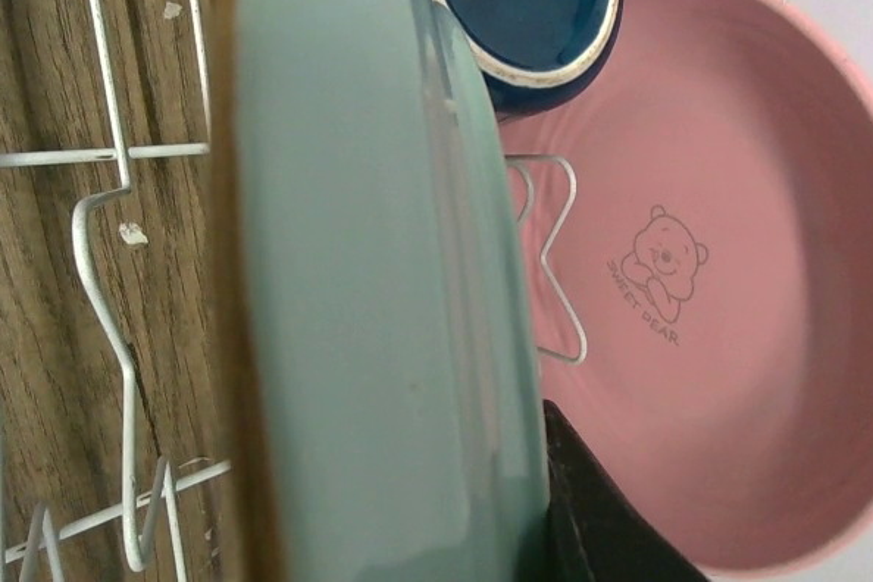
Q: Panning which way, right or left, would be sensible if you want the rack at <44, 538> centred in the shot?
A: left
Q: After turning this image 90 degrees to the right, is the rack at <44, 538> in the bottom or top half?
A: top
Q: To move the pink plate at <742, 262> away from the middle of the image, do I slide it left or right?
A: right
